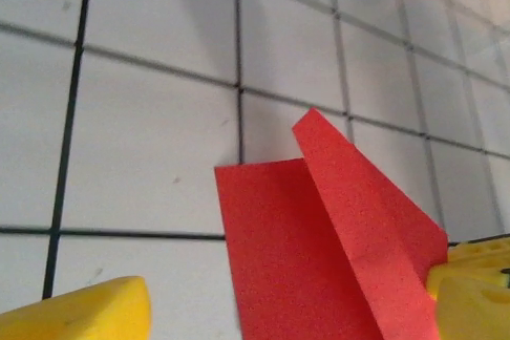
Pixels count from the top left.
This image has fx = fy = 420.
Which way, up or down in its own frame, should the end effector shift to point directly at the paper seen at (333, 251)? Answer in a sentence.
In the end effector's frame, pointing straight at the paper seen at (333, 251) requires the gripper to move down.

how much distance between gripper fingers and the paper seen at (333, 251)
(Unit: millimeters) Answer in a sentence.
The Euclidean distance from the gripper fingertips to the paper seen at (333, 251) is 175 millimeters.

